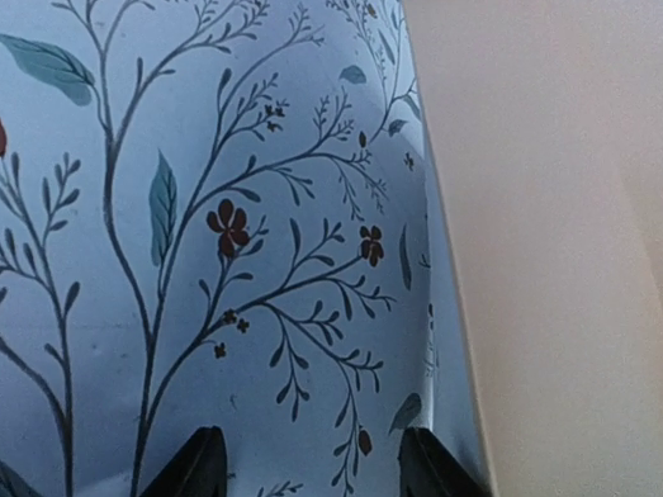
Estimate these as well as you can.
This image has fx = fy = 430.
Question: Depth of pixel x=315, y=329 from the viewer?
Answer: From the lens, pixel x=315, y=329 is about 13.8 centimeters away.

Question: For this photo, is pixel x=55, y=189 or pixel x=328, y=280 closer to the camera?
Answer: Checking pixel x=55, y=189 against pixel x=328, y=280, the one with less depth is pixel x=55, y=189.

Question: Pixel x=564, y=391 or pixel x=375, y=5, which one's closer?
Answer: Of the two, pixel x=375, y=5 and pixel x=564, y=391, the one nearest the camera is pixel x=564, y=391.

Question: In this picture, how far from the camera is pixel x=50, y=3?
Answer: Pixel x=50, y=3 lies at roughly 8.0 centimeters from the camera.

